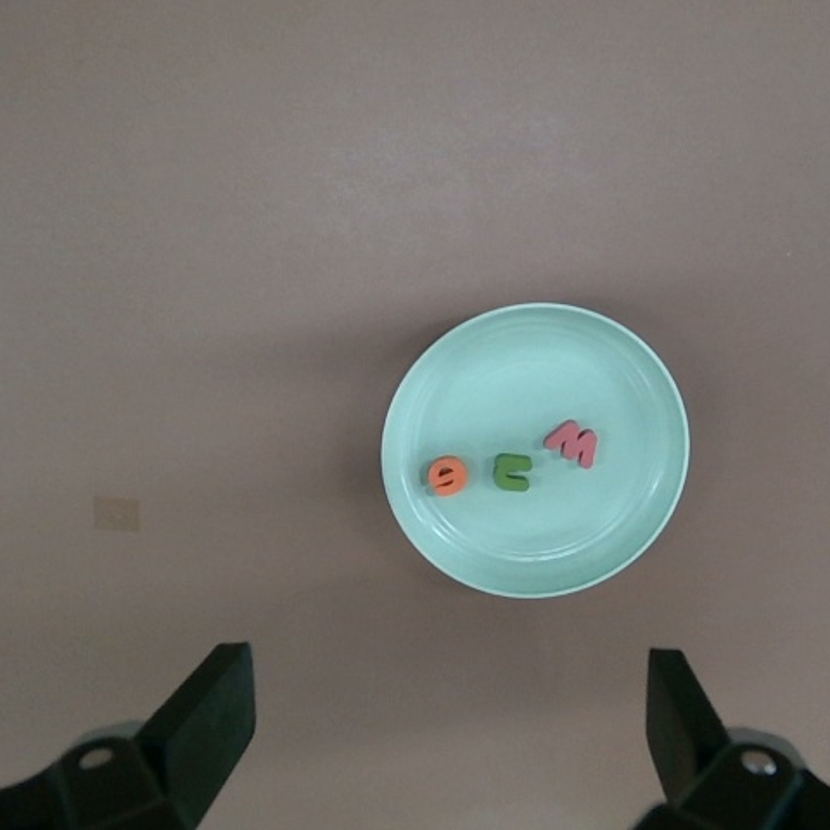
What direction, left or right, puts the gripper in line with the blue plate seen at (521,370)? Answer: Right
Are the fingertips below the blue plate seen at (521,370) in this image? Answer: Yes
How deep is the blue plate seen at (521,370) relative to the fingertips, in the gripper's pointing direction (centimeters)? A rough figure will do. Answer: About 28 centimeters
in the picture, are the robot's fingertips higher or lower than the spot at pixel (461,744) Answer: Higher
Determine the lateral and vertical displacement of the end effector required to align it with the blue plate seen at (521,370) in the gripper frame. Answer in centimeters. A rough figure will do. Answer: Right 3 centimeters / up 6 centimeters
